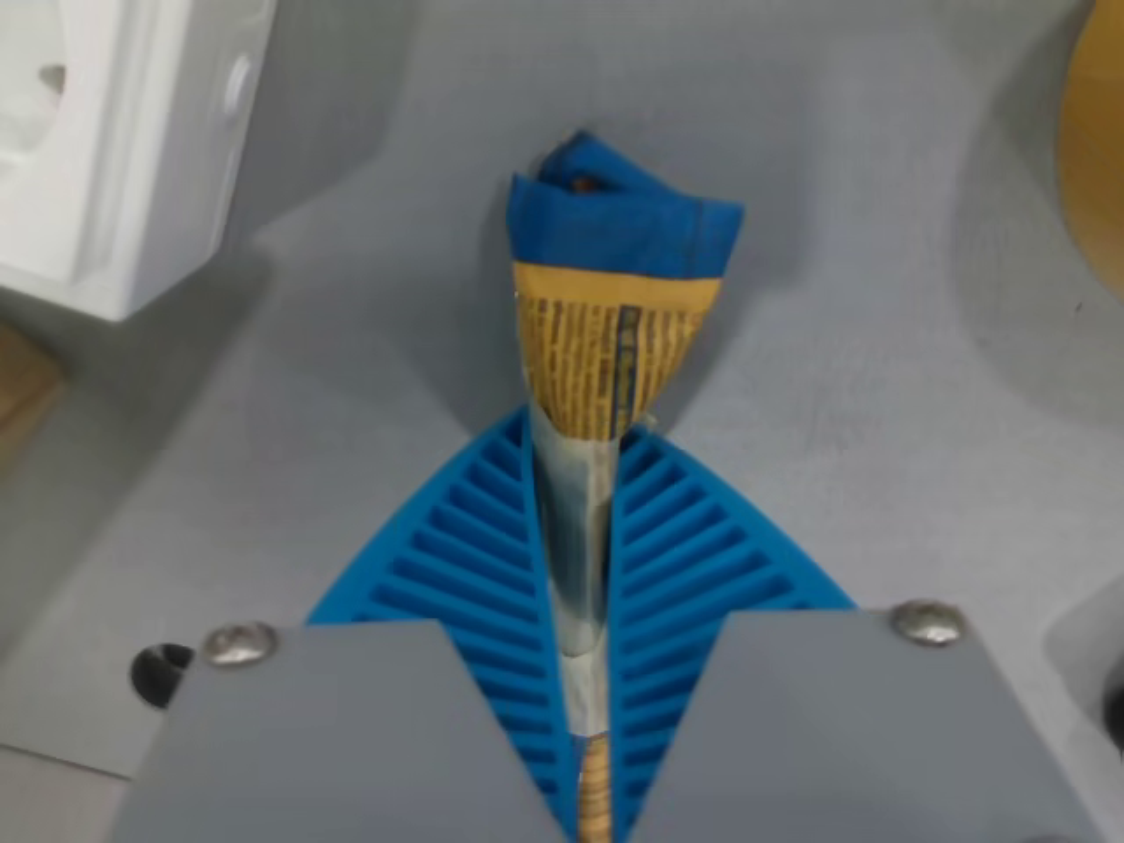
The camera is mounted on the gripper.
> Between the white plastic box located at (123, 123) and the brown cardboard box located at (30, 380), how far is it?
6.7 cm
